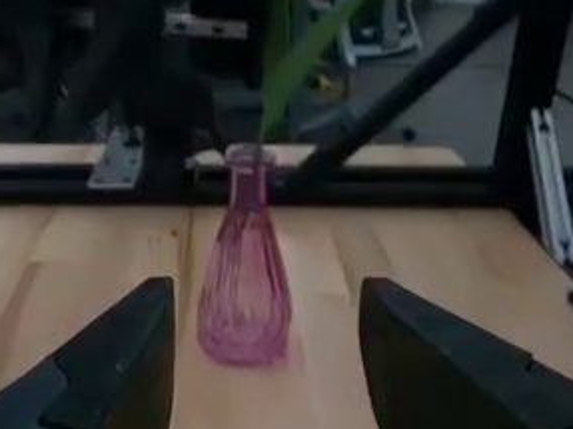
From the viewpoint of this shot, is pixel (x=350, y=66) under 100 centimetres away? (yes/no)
No.
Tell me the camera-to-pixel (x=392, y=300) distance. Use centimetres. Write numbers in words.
Ten centimetres.
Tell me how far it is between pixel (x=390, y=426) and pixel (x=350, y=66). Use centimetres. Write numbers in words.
Two hundred ninety-nine centimetres.
